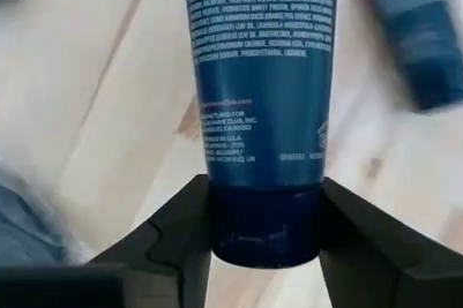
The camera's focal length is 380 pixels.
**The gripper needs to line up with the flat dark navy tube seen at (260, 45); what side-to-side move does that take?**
Left: 4 mm.

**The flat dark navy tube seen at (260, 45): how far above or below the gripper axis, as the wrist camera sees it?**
Up: 44 mm.

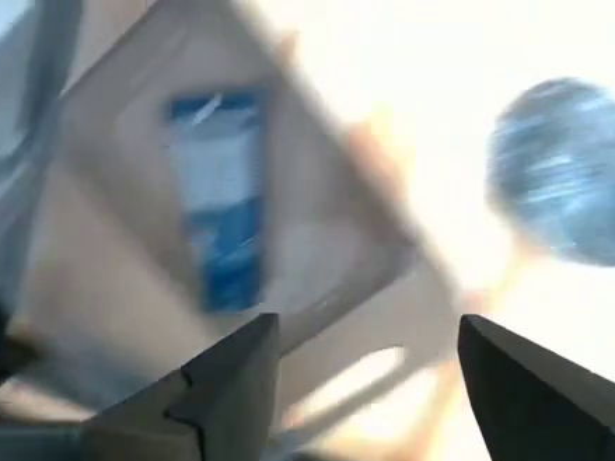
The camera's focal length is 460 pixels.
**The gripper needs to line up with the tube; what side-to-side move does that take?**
Left: 62 mm.

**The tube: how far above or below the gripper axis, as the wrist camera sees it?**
Up: 6 mm.

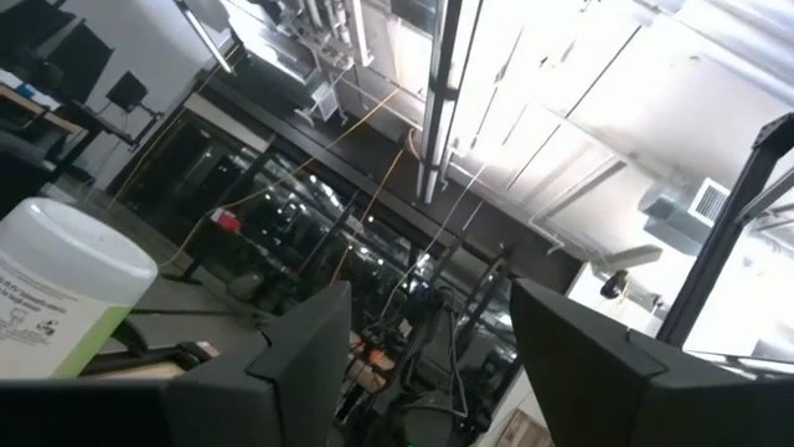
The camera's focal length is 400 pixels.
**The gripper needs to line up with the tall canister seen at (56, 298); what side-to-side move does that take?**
Left: 251 mm.

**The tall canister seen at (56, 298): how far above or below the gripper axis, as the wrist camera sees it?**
Down: 86 mm.

